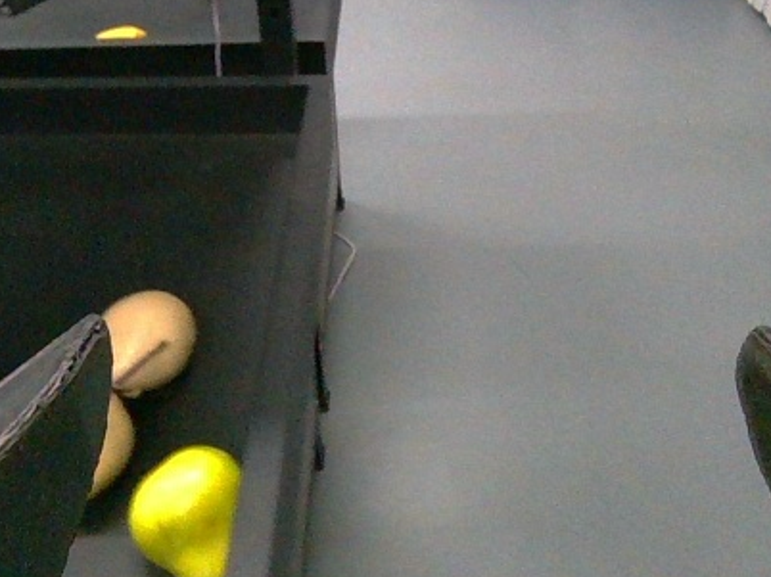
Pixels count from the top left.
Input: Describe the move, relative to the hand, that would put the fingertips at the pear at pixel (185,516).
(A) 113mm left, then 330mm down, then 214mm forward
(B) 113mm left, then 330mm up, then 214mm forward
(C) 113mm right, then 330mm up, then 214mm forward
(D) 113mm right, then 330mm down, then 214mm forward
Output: A
